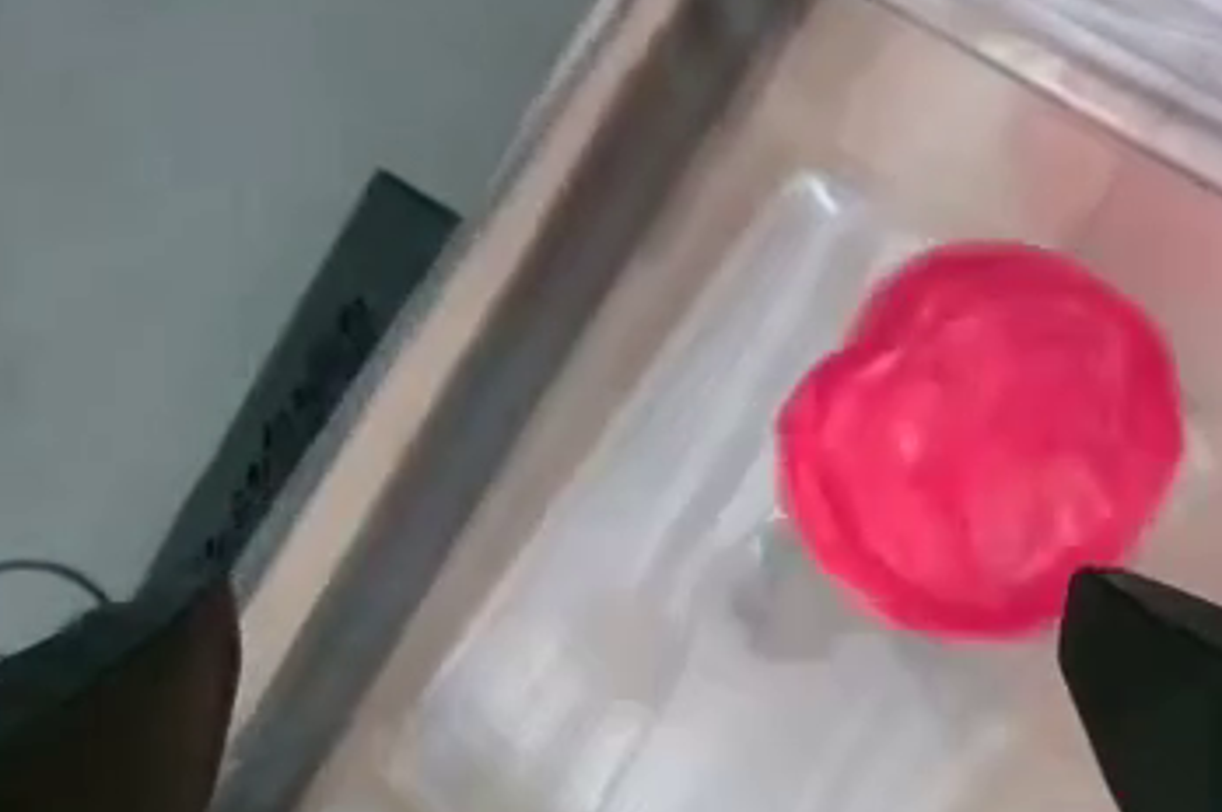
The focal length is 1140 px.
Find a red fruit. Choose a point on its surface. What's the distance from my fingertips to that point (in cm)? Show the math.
Where the fingertips would meet: pixel (652, 630), depth ≈ 11.0 cm
Red fruit: pixel (982, 439), depth ≈ 20.7 cm
Forward = object depth - fingertip depth = 20.7 - 11.0 = 9.7 cm
Right of the fingertips ≈ 7.0 cm
Down from the fingertips ≈ -1.8 cm
Straight-line distance = √(forward² + right² + down²) = √(9.7² + 7.0² + (-1.8)²) = 12.1 cm
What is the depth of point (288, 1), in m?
1.35
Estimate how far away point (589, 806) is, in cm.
30.2
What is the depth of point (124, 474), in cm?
139.8
